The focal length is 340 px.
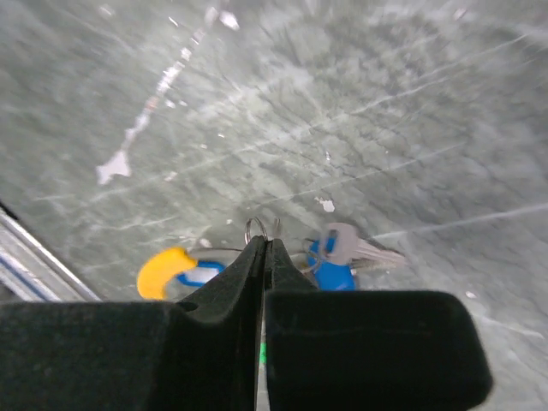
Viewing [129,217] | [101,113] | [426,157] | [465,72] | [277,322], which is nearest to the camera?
[277,322]

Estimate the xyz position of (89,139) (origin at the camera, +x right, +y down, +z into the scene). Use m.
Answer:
(-0.131, -0.044, 0.230)

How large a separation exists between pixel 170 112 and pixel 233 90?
0.146ft

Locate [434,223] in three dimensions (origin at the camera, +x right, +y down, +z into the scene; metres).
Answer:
(0.084, 0.011, 0.183)

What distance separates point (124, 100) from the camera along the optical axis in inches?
8.18

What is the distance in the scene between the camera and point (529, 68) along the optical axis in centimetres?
14.1

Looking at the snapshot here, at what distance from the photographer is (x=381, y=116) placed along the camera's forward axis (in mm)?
168

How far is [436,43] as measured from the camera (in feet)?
0.48

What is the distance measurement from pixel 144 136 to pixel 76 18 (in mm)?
75

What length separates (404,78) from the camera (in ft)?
0.52

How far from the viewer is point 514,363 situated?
207 mm

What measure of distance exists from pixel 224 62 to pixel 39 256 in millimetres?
265

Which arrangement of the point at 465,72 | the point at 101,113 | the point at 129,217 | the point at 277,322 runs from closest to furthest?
1. the point at 277,322
2. the point at 465,72
3. the point at 101,113
4. the point at 129,217

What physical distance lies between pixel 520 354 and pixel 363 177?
14.8 centimetres

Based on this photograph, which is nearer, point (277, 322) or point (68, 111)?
point (277, 322)

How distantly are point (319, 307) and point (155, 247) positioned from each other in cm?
23.7

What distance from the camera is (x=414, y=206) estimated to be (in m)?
0.18

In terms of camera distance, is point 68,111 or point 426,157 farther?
point 68,111

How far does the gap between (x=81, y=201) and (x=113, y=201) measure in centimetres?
3.2

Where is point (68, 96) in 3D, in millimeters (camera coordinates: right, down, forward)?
(-139, -70, 219)

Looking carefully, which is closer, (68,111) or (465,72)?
(465,72)

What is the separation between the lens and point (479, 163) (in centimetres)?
16.4

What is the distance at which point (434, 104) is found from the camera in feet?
0.52
